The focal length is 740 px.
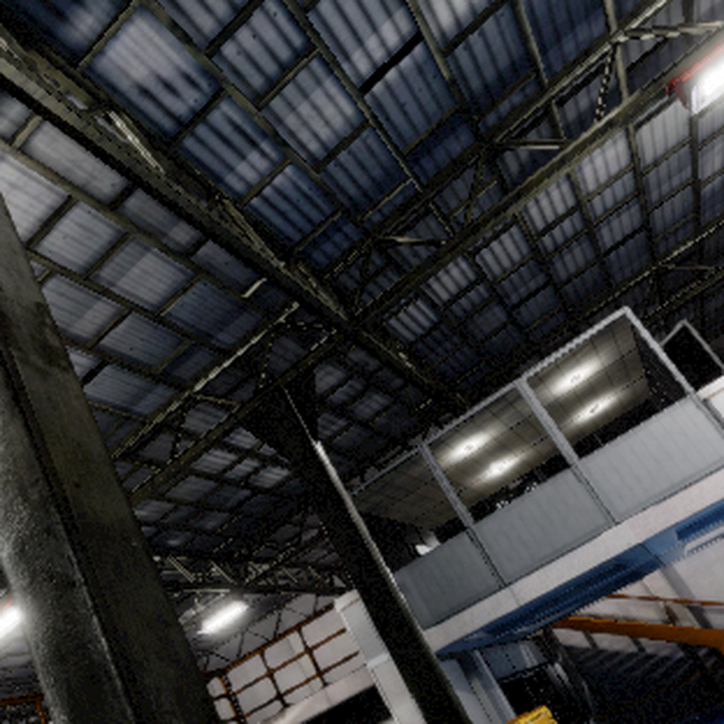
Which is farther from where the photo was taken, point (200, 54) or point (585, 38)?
point (585, 38)

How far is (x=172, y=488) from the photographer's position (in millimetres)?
15034

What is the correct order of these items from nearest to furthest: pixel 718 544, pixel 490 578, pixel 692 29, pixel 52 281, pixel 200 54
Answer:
pixel 200 54, pixel 52 281, pixel 692 29, pixel 490 578, pixel 718 544

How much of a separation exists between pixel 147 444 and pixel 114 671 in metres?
11.1

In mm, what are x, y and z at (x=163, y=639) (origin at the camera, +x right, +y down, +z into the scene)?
(-737, 1029, 2555)

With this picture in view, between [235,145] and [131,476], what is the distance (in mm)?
7231

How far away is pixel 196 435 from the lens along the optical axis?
13.8 meters

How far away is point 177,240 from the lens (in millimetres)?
9712

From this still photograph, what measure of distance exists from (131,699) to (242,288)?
30.3ft

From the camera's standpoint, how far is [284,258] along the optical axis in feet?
35.6

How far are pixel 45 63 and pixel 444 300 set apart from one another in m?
8.85

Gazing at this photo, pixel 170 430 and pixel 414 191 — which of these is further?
pixel 170 430

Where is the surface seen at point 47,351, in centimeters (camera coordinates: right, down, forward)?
(-140, -5, 320)

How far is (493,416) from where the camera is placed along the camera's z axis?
14.5 meters

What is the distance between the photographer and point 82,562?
250cm

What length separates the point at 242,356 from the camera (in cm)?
1220

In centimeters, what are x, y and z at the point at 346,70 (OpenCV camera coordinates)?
(-27, -313, 919)

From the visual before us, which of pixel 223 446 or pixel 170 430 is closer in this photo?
pixel 170 430

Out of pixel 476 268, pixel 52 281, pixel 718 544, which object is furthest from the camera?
pixel 718 544

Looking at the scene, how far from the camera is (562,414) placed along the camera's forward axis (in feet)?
54.0

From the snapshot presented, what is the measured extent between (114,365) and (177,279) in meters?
1.78

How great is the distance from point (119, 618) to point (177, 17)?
6.62m

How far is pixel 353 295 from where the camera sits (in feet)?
41.7
